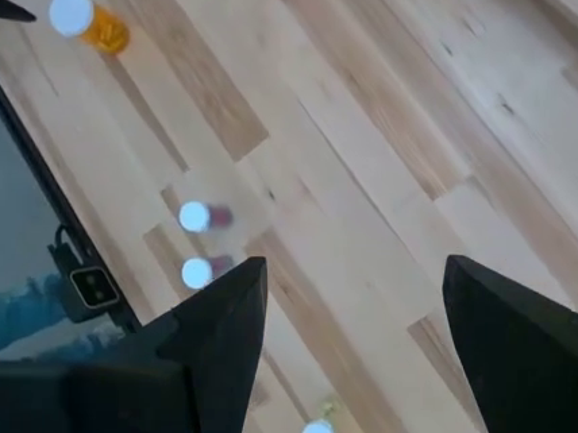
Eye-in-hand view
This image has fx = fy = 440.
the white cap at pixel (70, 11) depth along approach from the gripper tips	360 mm.
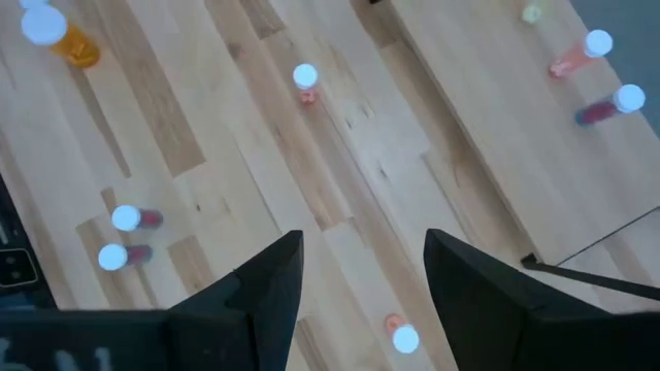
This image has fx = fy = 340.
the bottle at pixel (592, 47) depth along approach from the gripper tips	269 mm.
